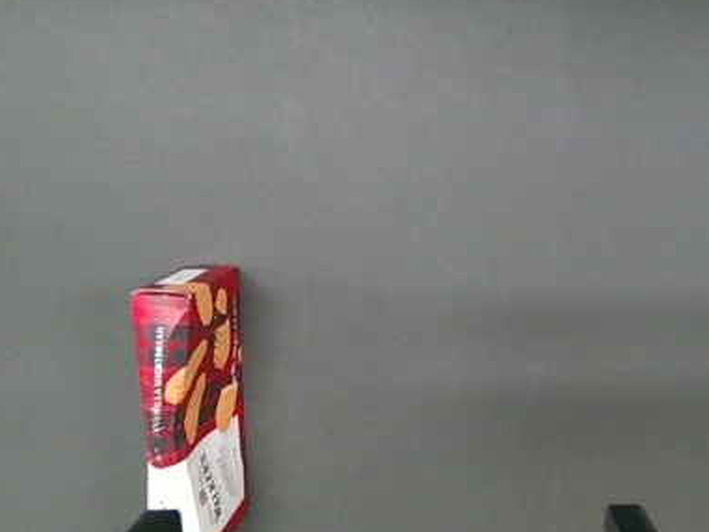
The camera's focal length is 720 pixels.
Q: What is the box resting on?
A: A plain grey surface
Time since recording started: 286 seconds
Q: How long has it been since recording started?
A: It has been 286 seconds since recording started.
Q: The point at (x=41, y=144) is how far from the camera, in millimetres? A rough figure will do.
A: 559 millimetres
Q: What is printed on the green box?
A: The box is actually red and white, and it reads Walkers Vanilla Shortbread.
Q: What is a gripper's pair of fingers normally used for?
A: Grasping and holding objects
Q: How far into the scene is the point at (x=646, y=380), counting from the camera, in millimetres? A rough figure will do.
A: 535 millimetres
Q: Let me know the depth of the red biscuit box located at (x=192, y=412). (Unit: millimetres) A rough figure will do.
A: 486 millimetres
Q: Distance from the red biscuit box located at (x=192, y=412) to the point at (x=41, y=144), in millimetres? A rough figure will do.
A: 232 millimetres
